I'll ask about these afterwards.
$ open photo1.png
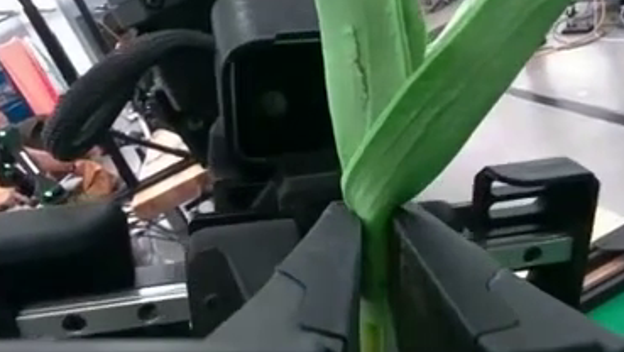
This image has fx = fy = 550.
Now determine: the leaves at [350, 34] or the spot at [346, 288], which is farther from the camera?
The leaves at [350, 34]
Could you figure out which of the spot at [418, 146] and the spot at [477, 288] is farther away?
The spot at [418, 146]
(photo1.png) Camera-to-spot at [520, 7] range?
~0.094 metres
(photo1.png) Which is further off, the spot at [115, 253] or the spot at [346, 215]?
The spot at [115, 253]
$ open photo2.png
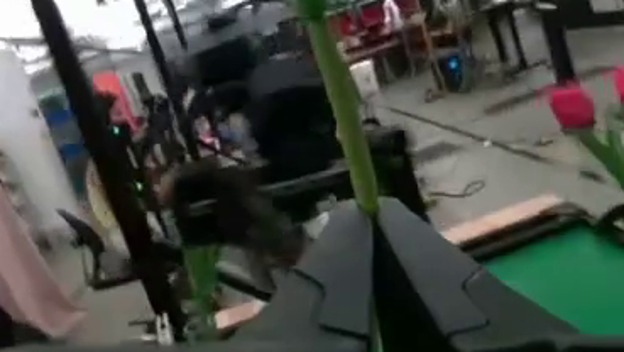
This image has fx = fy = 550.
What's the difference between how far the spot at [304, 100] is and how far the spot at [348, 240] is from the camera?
~0.316 metres
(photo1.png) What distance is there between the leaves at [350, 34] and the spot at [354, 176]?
~0.028 metres
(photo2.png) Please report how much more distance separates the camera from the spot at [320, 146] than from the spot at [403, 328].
~0.335 metres
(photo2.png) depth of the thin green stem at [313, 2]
~0.105 metres
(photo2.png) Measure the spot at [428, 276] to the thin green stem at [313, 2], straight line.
~0.058 metres
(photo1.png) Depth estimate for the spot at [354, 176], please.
~0.107 metres
